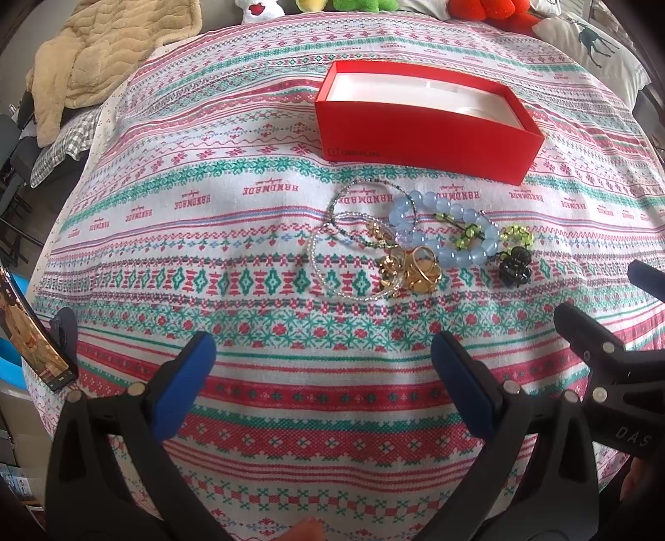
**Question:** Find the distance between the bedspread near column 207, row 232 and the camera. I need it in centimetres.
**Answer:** 17.6 centimetres

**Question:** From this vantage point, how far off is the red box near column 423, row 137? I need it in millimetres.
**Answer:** 158 millimetres

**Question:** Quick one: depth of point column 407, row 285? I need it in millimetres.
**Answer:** 145 millimetres

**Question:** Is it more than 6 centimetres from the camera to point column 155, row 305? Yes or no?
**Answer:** Yes

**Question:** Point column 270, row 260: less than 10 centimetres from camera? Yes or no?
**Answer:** No

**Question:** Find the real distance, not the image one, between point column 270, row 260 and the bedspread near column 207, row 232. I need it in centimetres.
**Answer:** 5.9 centimetres

